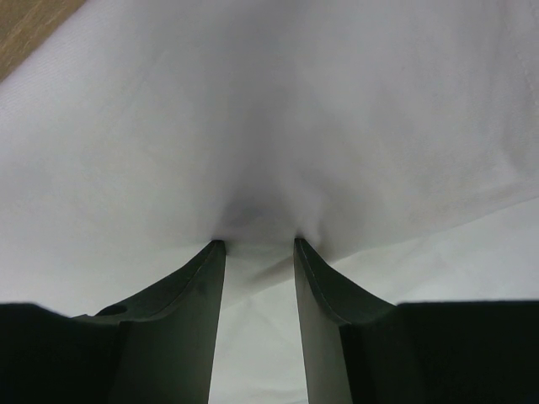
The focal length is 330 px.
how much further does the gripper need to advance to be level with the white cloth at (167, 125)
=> 0.6 inches
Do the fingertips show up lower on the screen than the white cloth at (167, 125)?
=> Yes
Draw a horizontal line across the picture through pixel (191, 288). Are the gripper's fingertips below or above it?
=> Above
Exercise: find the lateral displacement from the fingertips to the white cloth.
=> Left 1.2 inches
